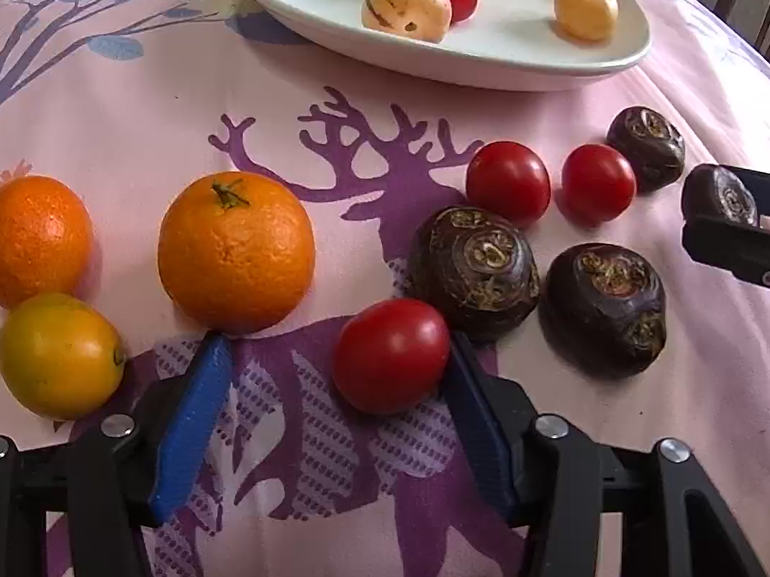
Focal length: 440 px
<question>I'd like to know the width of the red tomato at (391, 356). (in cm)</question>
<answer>It's about 3 centimetres across.</answer>
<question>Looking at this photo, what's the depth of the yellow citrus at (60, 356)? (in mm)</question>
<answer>Depth: 94 millimetres.</answer>
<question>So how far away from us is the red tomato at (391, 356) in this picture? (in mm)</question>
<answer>Approximately 101 millimetres.</answer>
